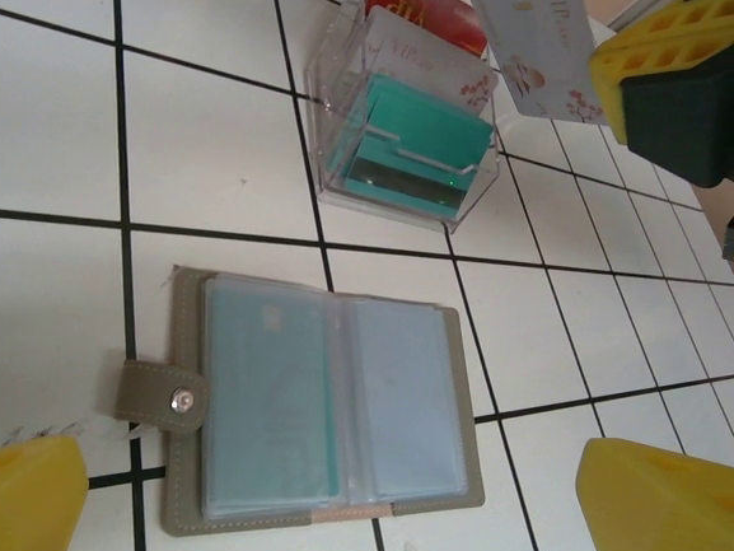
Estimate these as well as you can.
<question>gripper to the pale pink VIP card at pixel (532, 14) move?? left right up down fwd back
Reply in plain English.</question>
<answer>Move the gripper 8.7cm right, 7.8cm up and 17.5cm forward.</answer>
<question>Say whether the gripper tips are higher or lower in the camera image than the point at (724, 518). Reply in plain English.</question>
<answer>In the camera image, the gripper tips appear higher than the point at (724, 518).</answer>
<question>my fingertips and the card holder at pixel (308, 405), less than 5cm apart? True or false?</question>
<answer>false</answer>
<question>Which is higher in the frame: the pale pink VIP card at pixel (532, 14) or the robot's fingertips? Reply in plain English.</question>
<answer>In the frame, the pale pink VIP card at pixel (532, 14) appears higher than the robot's fingertips.</answer>
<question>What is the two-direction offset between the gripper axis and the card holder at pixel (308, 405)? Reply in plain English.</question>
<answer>The sideways and vertical offset from the gripper's axis to the card holder at pixel (308, 405) is 0.9cm left and 7.1cm down.</answer>
